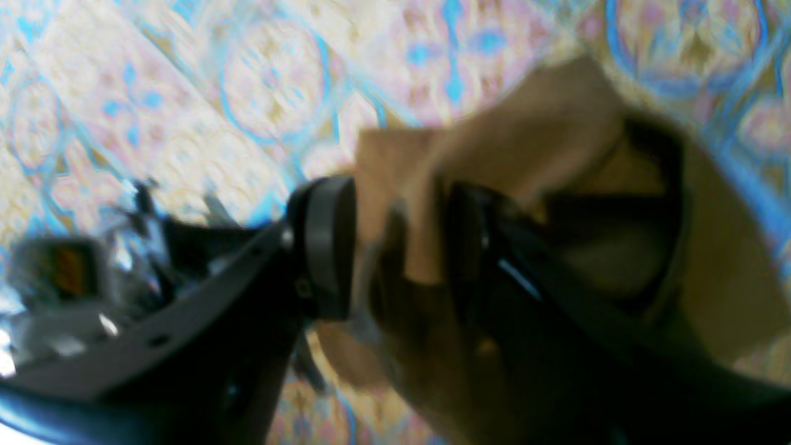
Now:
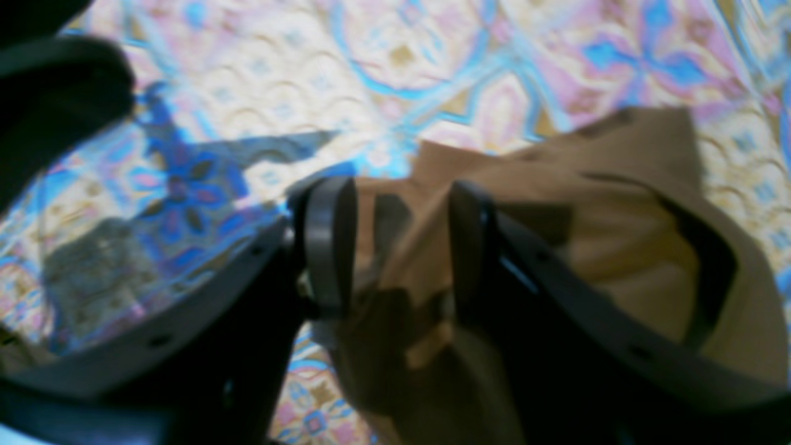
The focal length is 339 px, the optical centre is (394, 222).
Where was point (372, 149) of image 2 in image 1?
[276, 188]
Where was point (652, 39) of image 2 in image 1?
[454, 31]
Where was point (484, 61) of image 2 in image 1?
[333, 94]
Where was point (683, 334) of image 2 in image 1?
hidden
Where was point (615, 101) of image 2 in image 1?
[442, 87]
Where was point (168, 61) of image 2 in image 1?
[125, 173]
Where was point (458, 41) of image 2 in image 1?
[311, 86]
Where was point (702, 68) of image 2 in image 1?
[502, 36]
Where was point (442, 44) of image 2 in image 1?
[300, 93]
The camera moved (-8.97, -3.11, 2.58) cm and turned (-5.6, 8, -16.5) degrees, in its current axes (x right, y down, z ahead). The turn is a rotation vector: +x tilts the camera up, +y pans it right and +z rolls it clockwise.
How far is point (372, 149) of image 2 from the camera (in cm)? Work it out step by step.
Match in image 1: (276, 188)
Lens distortion: small
Without the rotation = (276, 188) rotated by (5.6, -8, 16.5) degrees = (239, 109)
Parallax in x = 239 − 372 = -133 px
Pixels from centre = 239 − 394 = -155 px
Depth = (focal length × move right − pixels from centre × move ahead) ÷ parallax = (339 × (-8.97) − (-155) × 2.58) ÷ (-133) = (-3040.83 − (-399.9)) ÷ (-133) = -2640.93 ÷ (-133) = 19.9 cm
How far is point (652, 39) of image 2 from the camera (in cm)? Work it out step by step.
Match in image 1: (454, 31)
Lens distortion: small
Without the rotation = (454, 31) rotated by (5.6, -8, 16.5) degrees = (467, 11)
Parallax in x = 467 − 652 = -185 px
Pixels from centre = 467 − 394 = 73 px
Depth = (focal length × move right − pixels from centre × move ahead) ÷ parallax = (339 × (-8.97) − 73 × 2.58) ÷ (-185) = (-3040.83 − 188.34) ÷ (-185) = -3229.17 ÷ (-185) = 17.5 cm
